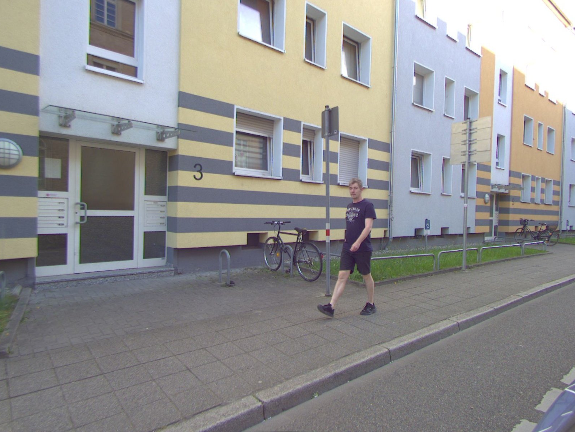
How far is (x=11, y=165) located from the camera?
491 centimetres

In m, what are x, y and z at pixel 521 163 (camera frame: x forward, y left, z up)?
(16.96, -11.20, 2.42)

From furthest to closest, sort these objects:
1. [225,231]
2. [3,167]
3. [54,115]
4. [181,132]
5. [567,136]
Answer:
[567,136], [225,231], [181,132], [54,115], [3,167]

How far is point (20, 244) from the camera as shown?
5.04 metres

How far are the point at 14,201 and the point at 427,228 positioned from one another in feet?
34.3

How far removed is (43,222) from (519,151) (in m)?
18.7

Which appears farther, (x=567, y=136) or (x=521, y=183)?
(x=567, y=136)

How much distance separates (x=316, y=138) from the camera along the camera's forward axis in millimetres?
9104

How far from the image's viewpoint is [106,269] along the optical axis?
6126mm

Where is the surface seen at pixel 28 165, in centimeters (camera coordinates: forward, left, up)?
(506, 366, 69)

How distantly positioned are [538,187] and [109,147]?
2072 centimetres

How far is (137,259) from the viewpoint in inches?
256

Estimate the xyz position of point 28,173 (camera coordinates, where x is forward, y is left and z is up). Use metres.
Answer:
(5.07, 3.68, 0.57)

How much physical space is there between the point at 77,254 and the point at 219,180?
2749 mm

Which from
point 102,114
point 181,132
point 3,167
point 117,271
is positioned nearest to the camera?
point 3,167

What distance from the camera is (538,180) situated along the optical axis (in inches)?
730

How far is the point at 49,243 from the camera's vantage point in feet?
18.5

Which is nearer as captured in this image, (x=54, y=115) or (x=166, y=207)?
(x=54, y=115)

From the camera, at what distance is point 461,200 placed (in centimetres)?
1353

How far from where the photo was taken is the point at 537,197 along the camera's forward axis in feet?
60.1

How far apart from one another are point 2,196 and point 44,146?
1020 millimetres

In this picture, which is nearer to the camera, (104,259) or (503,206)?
(104,259)

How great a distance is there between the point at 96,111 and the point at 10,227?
205 centimetres
